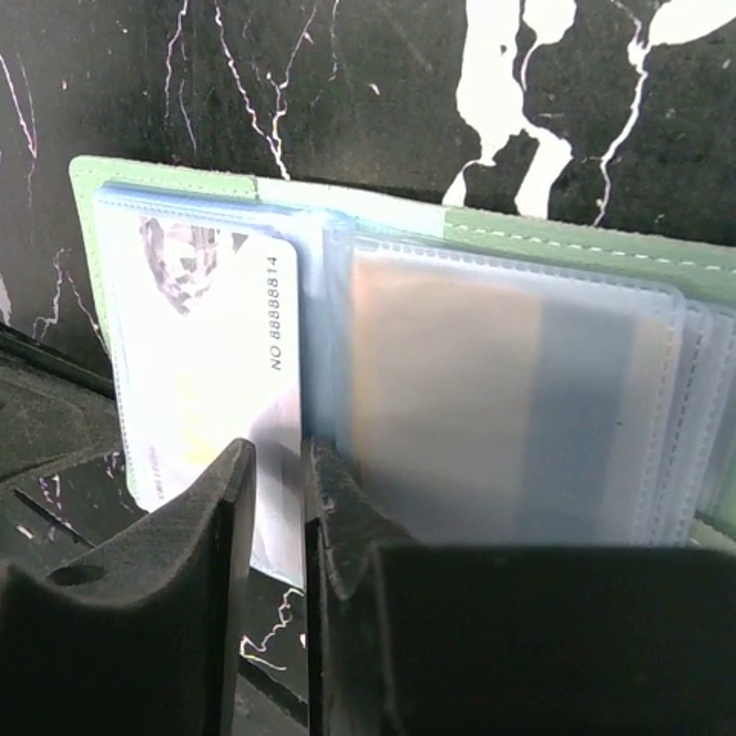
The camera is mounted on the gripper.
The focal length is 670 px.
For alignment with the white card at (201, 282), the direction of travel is left.
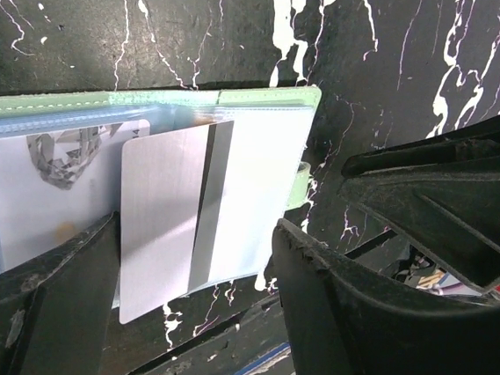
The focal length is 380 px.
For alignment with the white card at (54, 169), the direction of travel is left.
